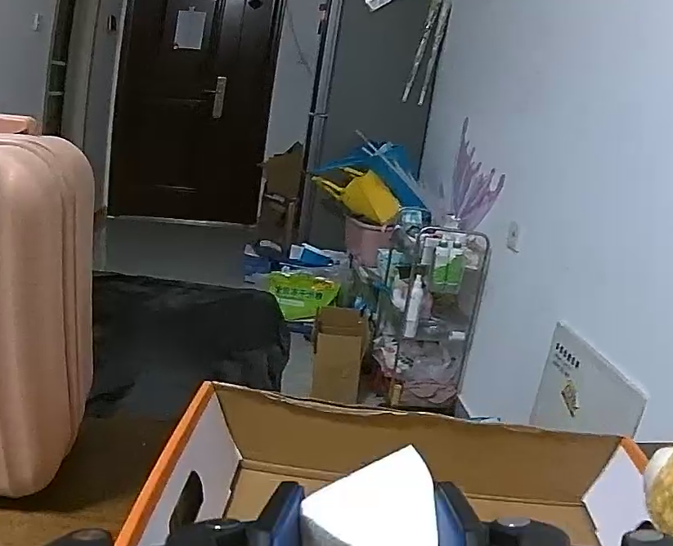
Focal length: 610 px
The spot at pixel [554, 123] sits 63.8 inches from the camera.
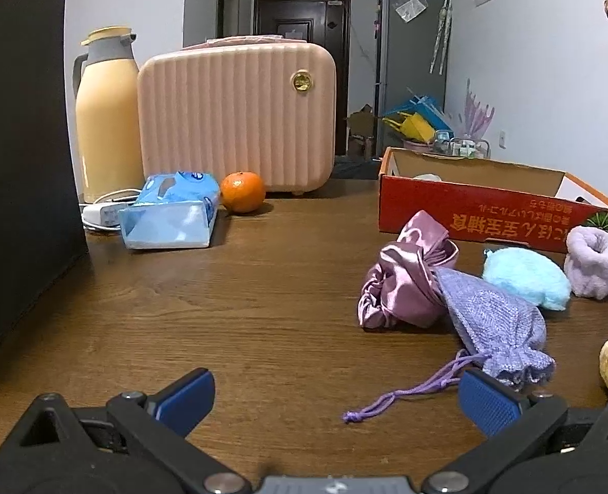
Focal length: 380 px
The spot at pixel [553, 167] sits 51.3 inches from the camera.
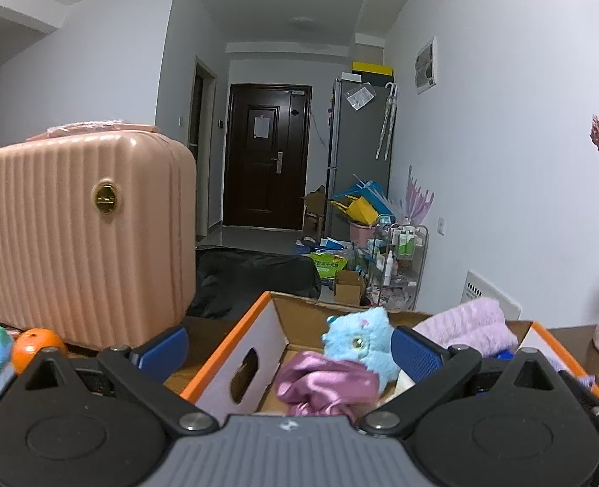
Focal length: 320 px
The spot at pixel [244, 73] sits 161.8 inches from the camera.
